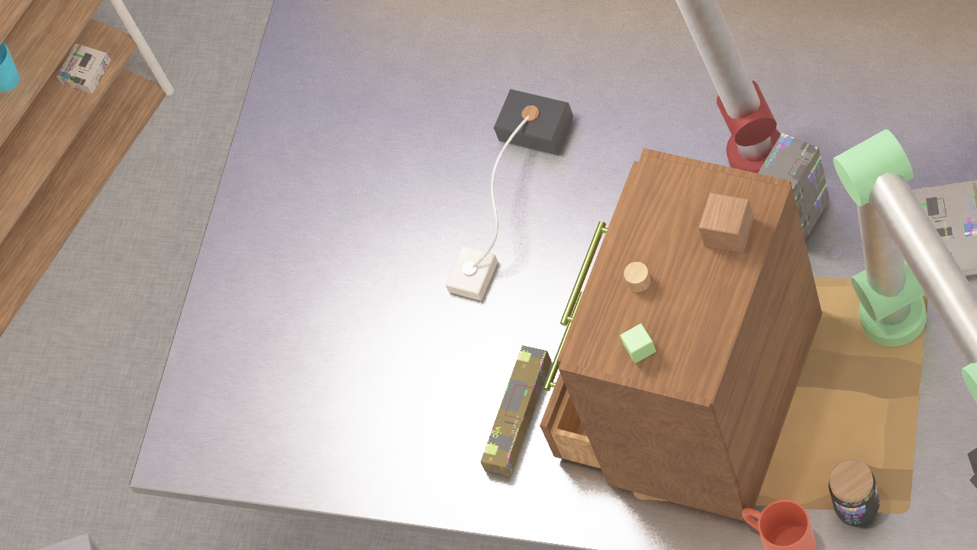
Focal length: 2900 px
Give me the depth of the mug at pixel column 782, row 525. Roughly is fine.
Answer:
14ft or so.
Compute the depth of pixel column 511, row 427 in camera coordinates. Roughly is fine.
Answer:
14ft.
distance from camera to the jar at pixel column 853, row 492? Roughly is fine.
Answer:
14ft or so.
